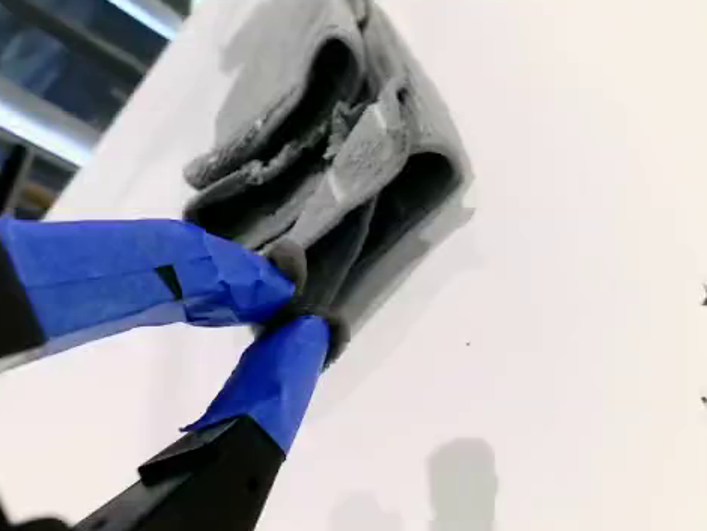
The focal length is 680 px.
**Question:** Which is farther from the spot the photo was taken from, the point at <390, 154> or the point at <617, 251>?
**Answer:** I think the point at <390, 154>.

**Question:** Which is farther from the spot the photo was taken from, the point at <184, 408> or the point at <606, 95>?
**Answer:** I think the point at <184, 408>.

**Question:** Which is farther from the spot the photo was taken from, the point at <399, 528> or the point at <649, 453>?
**Answer:** I think the point at <399, 528>.

**Question:** Distance, the point at <184, 408> to the point at <606, 95>? Measure in inches.
**Answer:** About 7.6 in apart.

**Question:** What depth would a depth sensor at the camera report for the point at <489, 181>? Measure in inches.
**Answer:** Looks like 7.6 in.

**Question:** Now find how far the point at <390, 154> is from the point at <399, 528>. Measure in inches.
**Answer:** Roughly 3.7 in.

**Question:** What is the true 3D distance from the point at <617, 251> to the point at <649, 453>? Measure in inches.
**Answer:** They're about 1.8 in apart.

